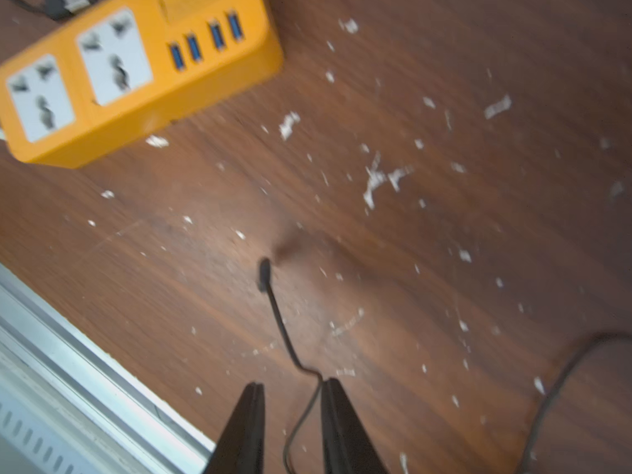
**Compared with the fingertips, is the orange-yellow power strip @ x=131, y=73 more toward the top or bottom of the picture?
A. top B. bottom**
A. top

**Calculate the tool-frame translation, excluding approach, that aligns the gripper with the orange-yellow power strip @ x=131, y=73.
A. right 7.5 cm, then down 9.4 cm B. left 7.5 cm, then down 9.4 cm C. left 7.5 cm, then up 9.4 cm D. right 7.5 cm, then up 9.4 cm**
C. left 7.5 cm, then up 9.4 cm

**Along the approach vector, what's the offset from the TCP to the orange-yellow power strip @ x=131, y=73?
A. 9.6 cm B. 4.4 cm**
A. 9.6 cm

